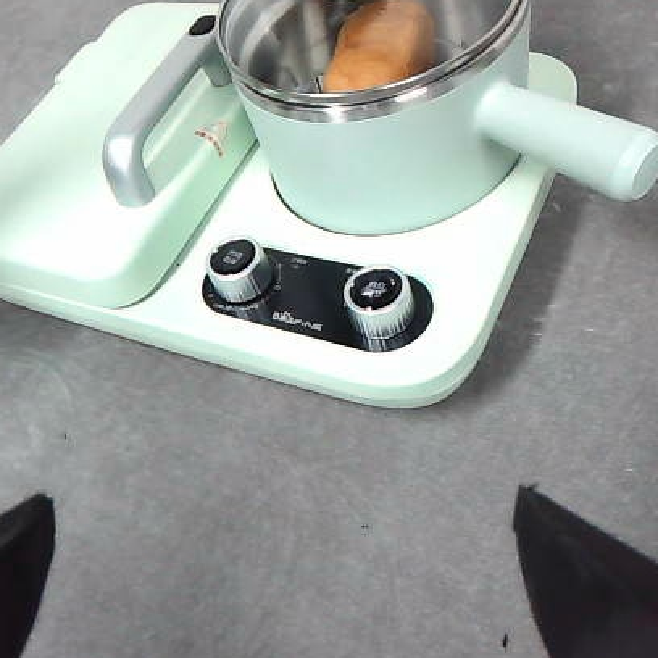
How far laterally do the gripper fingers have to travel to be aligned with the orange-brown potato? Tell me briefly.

About 2.1 inches right.

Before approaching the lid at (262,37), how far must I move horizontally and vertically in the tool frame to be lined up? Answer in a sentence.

Move 0.5 inches left and 3.3 inches up.

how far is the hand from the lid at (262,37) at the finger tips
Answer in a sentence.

That's about 13.6 inches.

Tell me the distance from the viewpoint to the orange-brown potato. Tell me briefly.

About 14.7 inches from the camera.

